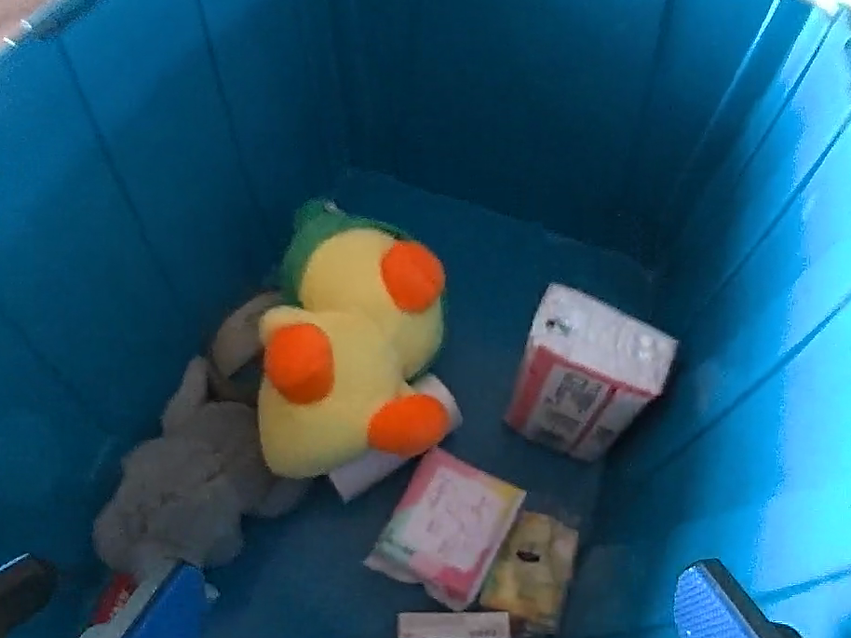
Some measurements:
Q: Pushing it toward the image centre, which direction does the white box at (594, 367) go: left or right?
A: left
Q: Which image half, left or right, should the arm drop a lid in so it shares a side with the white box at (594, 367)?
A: right
